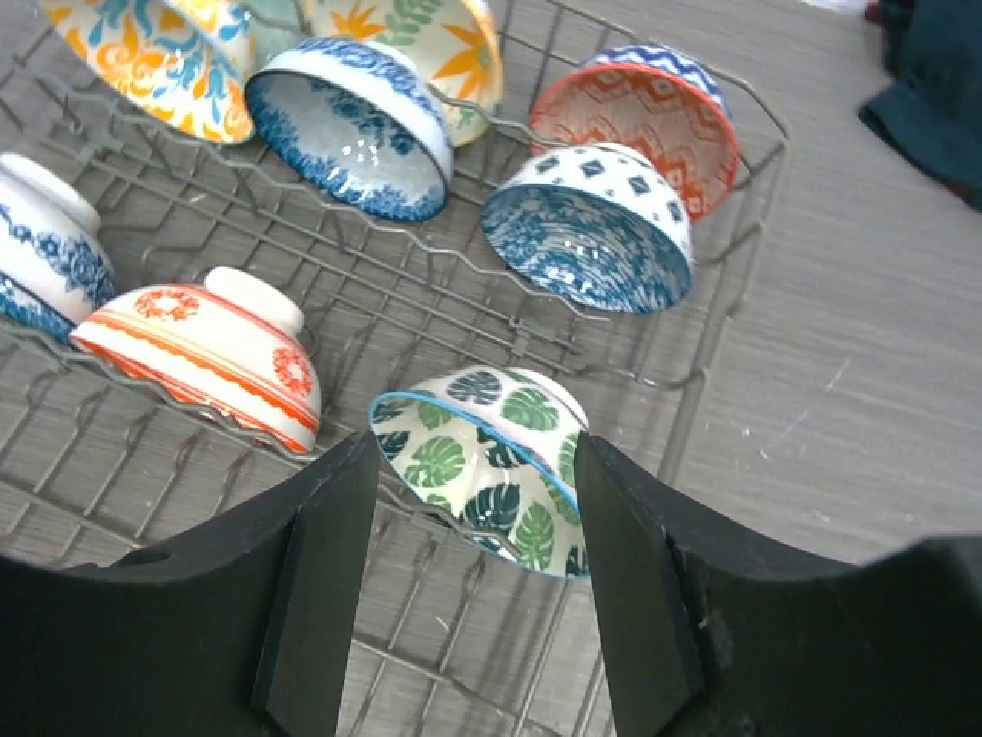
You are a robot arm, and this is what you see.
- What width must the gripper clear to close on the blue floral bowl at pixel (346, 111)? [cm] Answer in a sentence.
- Width-wise, the blue floral bowl at pixel (346, 111) comes in at 10.7 centimetres.
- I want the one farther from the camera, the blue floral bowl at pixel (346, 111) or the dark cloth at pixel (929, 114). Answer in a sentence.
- From the camera's viewpoint, the farther of the blue floral bowl at pixel (346, 111) and the dark cloth at pixel (929, 114) is the dark cloth.
